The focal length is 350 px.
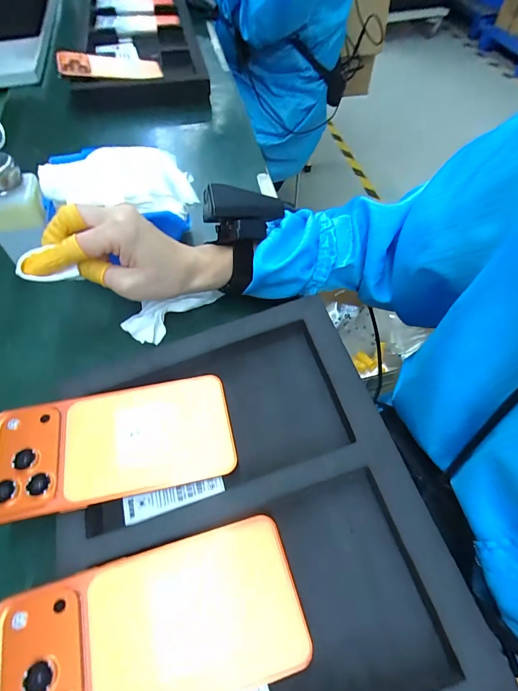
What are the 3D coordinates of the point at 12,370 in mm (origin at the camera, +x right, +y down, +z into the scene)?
(-229, 25, 315)

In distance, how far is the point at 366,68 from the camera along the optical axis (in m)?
1.060

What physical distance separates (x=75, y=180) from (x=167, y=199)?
8.3cm

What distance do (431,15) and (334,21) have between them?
1.590m

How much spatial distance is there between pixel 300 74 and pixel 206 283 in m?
0.821

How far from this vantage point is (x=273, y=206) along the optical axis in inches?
12.41

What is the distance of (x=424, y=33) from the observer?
193.5 centimetres

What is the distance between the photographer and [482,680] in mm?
155

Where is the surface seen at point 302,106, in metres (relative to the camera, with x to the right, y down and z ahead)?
(0.109, -0.609, 0.915)

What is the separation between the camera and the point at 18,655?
170 mm

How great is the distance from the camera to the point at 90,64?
53.3 cm

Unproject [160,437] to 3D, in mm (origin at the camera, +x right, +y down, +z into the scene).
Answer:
(-70, 66, 239)

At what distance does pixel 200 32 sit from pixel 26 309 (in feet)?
2.273

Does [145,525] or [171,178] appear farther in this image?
[171,178]

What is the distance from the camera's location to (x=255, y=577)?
0.197 meters

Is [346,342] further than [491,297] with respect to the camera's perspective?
Yes

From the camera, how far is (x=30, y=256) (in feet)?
0.856

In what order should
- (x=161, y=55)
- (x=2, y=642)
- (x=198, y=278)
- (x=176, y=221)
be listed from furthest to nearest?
(x=161, y=55) → (x=176, y=221) → (x=198, y=278) → (x=2, y=642)

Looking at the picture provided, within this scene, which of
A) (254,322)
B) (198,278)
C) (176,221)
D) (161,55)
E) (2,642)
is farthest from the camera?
(161,55)

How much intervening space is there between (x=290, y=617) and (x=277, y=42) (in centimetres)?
100.6

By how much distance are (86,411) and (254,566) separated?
0.154m

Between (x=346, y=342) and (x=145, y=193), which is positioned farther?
(x=346, y=342)

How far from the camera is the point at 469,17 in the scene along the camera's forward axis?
76.35 inches
